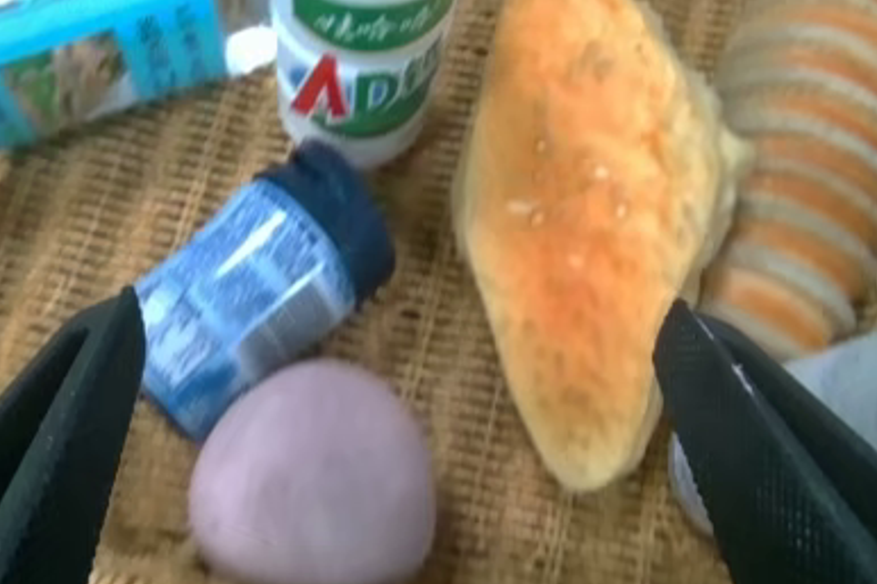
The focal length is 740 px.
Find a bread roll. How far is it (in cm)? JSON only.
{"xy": [605, 160], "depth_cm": 19.9}
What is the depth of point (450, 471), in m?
0.23
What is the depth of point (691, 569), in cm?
23.0
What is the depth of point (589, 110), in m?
0.20
